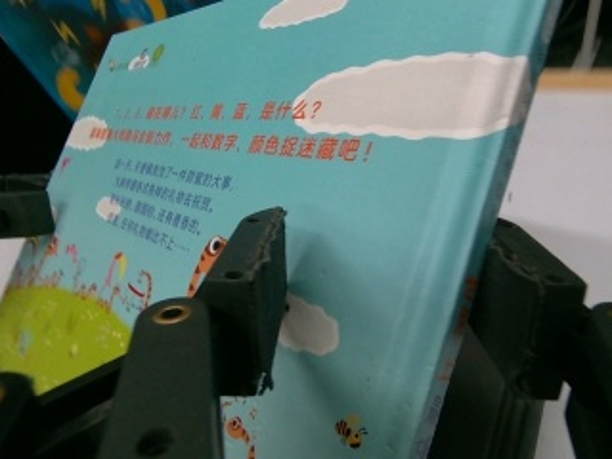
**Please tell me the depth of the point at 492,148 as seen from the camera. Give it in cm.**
7.9cm or so.

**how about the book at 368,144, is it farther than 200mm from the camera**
no

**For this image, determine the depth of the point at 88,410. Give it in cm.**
The point at 88,410 sits about 7.0cm away.

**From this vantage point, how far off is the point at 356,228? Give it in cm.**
I'd estimate 9.4cm.

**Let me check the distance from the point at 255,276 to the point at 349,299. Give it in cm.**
roughly 2.7cm

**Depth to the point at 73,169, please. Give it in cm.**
That's 26.1cm.

